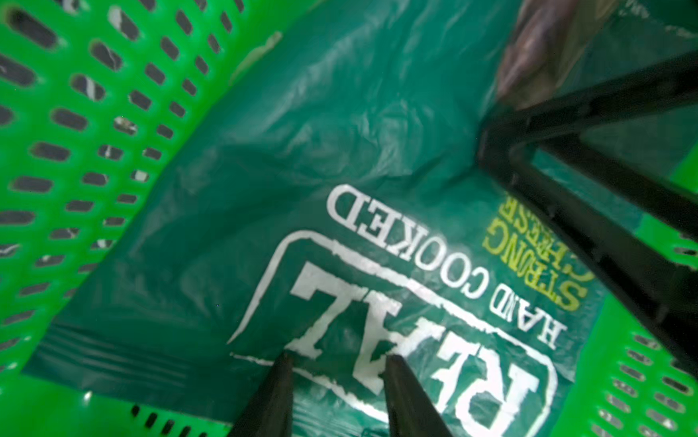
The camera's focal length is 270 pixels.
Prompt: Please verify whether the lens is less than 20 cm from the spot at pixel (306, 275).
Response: Yes

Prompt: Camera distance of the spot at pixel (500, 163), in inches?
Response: 3.9 in

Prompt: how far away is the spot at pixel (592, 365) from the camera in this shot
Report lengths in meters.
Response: 0.130 m

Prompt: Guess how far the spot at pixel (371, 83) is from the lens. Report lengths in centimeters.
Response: 9.1 cm

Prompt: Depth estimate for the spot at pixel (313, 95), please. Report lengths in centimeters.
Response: 8.6 cm

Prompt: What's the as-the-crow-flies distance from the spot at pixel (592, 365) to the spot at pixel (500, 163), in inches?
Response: 4.3 in

